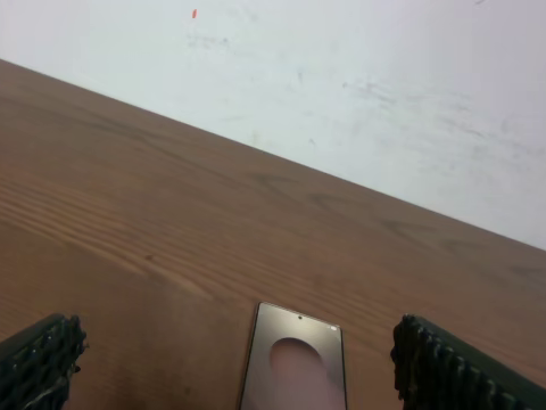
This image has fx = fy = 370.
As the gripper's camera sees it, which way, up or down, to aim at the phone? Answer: down
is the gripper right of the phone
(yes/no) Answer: No
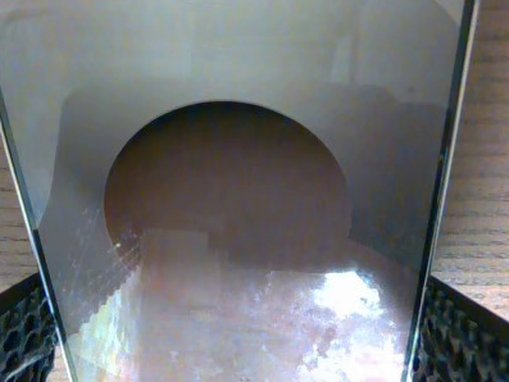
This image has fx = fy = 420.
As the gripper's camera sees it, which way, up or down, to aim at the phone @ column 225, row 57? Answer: up
